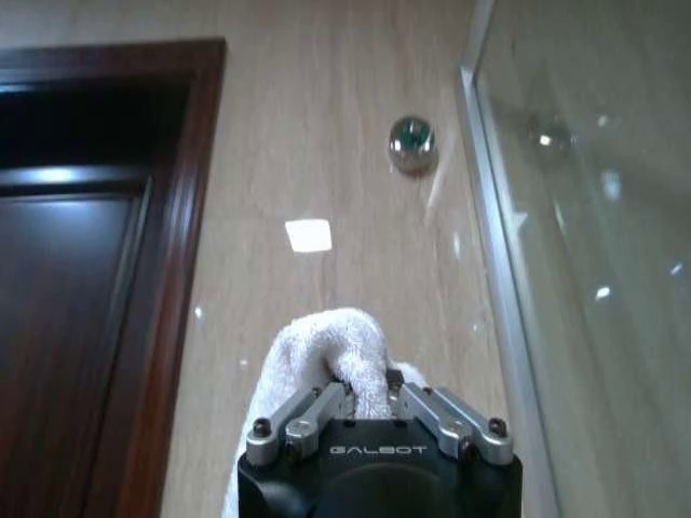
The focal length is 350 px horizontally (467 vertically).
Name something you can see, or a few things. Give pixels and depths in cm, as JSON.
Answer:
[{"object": "round metal knob", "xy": [411, 146], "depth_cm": 65.1}, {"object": "towel", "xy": [323, 345], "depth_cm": 18.3}]

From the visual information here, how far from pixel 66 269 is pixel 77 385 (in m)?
0.21

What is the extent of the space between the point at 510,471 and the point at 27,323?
920 mm

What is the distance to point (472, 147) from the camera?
65.0 cm

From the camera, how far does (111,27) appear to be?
2.600 ft

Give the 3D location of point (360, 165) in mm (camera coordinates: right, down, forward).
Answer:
(17, -141, 668)

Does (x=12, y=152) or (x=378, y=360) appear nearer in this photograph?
(x=378, y=360)

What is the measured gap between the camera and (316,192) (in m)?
0.65

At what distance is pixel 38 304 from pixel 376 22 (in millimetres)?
848

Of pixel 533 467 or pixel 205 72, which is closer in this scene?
pixel 533 467

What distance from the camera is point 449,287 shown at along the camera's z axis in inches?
22.97

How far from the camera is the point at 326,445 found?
135 mm

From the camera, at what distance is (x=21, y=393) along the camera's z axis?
0.66 meters

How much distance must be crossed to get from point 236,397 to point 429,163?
454 millimetres

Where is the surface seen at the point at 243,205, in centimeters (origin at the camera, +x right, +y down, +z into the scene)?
(-19.9, -8.3, 65.2)

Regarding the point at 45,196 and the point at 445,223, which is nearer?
the point at 445,223

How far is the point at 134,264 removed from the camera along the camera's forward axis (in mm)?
736

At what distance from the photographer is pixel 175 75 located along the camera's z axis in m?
0.73
